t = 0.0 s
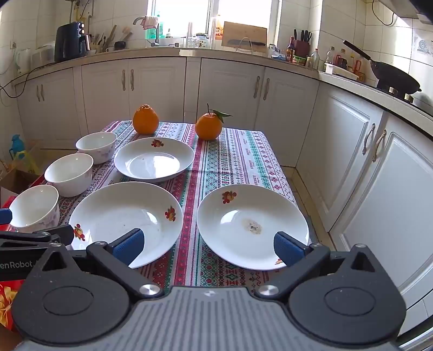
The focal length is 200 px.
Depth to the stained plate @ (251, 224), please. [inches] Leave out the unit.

13.1

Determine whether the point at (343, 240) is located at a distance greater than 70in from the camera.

No.

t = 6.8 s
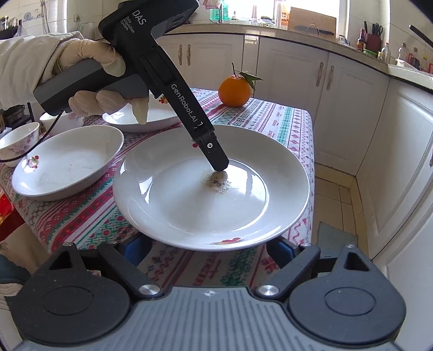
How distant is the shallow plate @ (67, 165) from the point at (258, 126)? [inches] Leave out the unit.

13.9

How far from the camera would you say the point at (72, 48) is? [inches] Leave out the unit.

5.1

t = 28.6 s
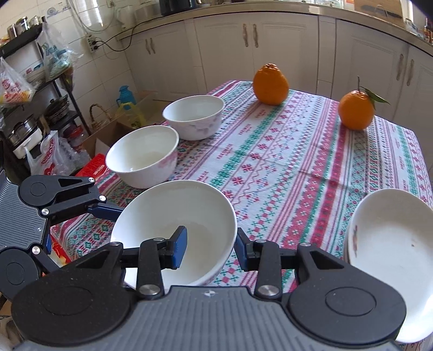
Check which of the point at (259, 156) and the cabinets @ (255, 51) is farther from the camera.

cabinets @ (255, 51)

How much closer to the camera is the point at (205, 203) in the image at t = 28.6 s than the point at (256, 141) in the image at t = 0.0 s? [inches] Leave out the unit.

18.1

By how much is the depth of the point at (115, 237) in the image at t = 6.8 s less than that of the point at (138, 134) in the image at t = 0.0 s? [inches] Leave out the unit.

16.7

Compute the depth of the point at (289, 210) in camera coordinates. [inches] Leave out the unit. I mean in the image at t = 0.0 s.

13.4

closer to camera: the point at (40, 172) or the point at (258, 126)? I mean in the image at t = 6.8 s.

point at (40, 172)

